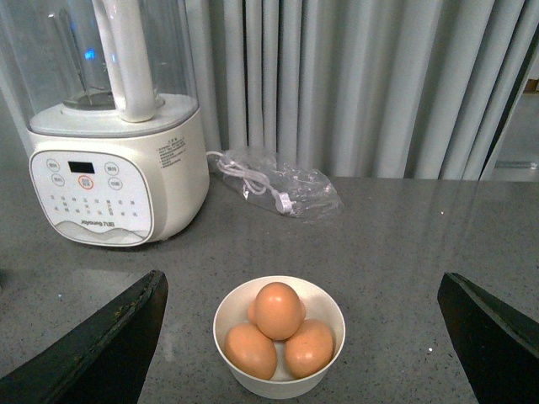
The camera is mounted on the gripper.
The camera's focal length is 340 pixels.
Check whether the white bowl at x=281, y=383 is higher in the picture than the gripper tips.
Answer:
No.
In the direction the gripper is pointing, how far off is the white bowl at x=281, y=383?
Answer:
7.7 centimetres.
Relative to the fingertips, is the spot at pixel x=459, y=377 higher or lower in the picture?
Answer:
Lower.
